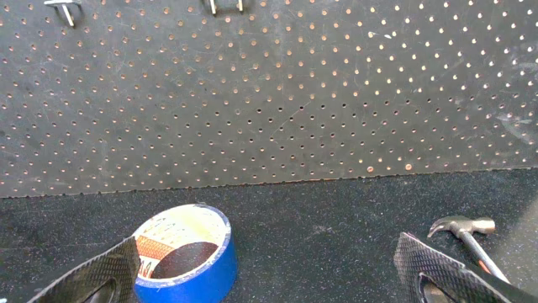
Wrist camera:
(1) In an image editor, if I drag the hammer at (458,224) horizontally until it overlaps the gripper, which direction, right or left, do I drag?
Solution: left
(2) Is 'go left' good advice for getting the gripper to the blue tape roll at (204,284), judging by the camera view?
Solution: yes
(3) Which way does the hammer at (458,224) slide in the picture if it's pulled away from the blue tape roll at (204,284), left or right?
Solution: right
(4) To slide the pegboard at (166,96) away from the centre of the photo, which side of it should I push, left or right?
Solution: right
